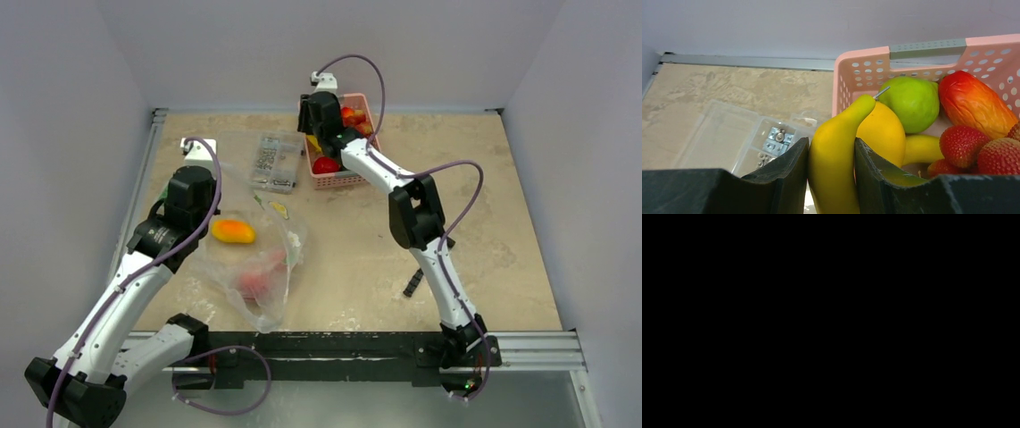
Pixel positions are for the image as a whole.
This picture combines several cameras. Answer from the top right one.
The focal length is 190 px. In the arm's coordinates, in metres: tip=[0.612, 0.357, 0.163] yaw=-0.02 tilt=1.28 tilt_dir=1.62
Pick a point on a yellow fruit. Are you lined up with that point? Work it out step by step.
Yellow fruit: pixel (883, 134)
Going straight down, the gripper lands at: (832, 143)
Error right in the image ≈ 0.040 m
Error up in the image ≈ 0.018 m
Image right, in the arm's axes = (cos(yaw), sin(yaw)) = (cos(-0.02), sin(-0.02)) = (1.000, -0.020)
Image up, in the arm's axes = (-sin(yaw), cos(yaw)) = (0.020, 1.000)
Move = error right × image right + error up × image up = 0.040 × (1.000, -0.020) + 0.018 × (0.020, 1.000) = (0.040, 0.017) m
New position = tip + move = (0.612, 0.357) + (0.040, 0.017) = (0.652, 0.374) m
Length of the move = √(0.040² + 0.017²) = 0.043 m
Lined up (within 0.02 m)? 0.043 ≥ 0.02, so no
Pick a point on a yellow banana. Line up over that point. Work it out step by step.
Yellow banana: pixel (833, 169)
Going straight down, the gripper lands at: (832, 143)
Error right in the image ≈ 0.007 m
Error up in the image ≈ -0.023 m
Image right, in the arm's axes = (cos(yaw), sin(yaw)) = (cos(-0.02), sin(-0.02)) = (1.000, -0.020)
Image up, in the arm's axes = (-sin(yaw), cos(yaw)) = (0.020, 1.000)
Move = error right × image right + error up × image up = 0.007 × (1.000, -0.020) + (-0.023) × (0.020, 1.000) = (0.007, -0.023) m
New position = tip + move = (0.612, 0.357) + (0.007, -0.023) = (0.619, 0.334) m
Length of the move = √(0.007² + (-0.023)²) = 0.024 m
Lined up before moving (within 0.02 m)? 0.024 ≥ 0.02, so no
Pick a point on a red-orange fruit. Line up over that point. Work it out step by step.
Red-orange fruit: pixel (974, 104)
Going straight down, the gripper lands at: (832, 143)
Error right in the image ≈ 0.140 m
Error up in the image ≈ 0.054 m
Image right, in the arm's axes = (cos(yaw), sin(yaw)) = (cos(-0.02), sin(-0.02)) = (1.000, -0.020)
Image up, in the arm's axes = (-sin(yaw), cos(yaw)) = (0.020, 1.000)
Move = error right × image right + error up × image up = 0.140 × (1.000, -0.020) + 0.054 × (0.020, 1.000) = (0.141, 0.051) m
New position = tip + move = (0.612, 0.357) + (0.141, 0.051) = (0.753, 0.408) m
Length of the move = √(0.141² + 0.051²) = 0.150 m
Lined up before moving (within 0.02 m)? 0.150 ≥ 0.02, so no
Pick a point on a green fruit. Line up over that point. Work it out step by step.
Green fruit: pixel (911, 102)
Going straight down, the gripper lands at: (832, 143)
Error right in the image ≈ 0.074 m
Error up in the image ≈ 0.055 m
Image right, in the arm's axes = (cos(yaw), sin(yaw)) = (cos(-0.02), sin(-0.02)) = (1.000, -0.020)
Image up, in the arm's axes = (-sin(yaw), cos(yaw)) = (0.020, 1.000)
Move = error right × image right + error up × image up = 0.074 × (1.000, -0.020) + 0.055 × (0.020, 1.000) = (0.075, 0.054) m
New position = tip + move = (0.612, 0.357) + (0.075, 0.054) = (0.687, 0.411) m
Length of the move = √(0.075² + 0.054²) = 0.092 m
Lined up before moving (within 0.02 m)? 0.092 ≥ 0.02, so no
